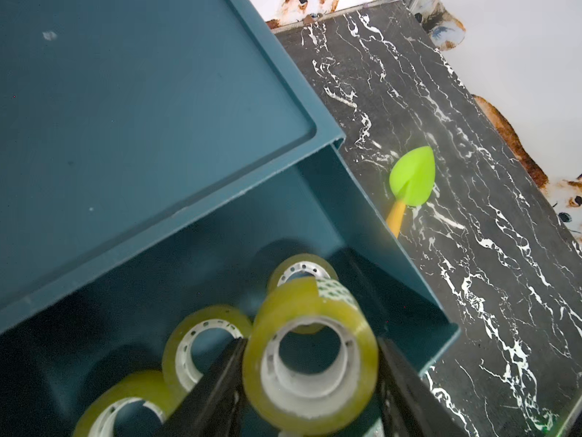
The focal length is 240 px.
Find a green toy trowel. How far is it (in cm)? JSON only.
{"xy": [411, 178], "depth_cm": 38.9}
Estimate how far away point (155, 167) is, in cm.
10.0
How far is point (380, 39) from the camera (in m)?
0.473
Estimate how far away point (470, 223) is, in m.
0.405
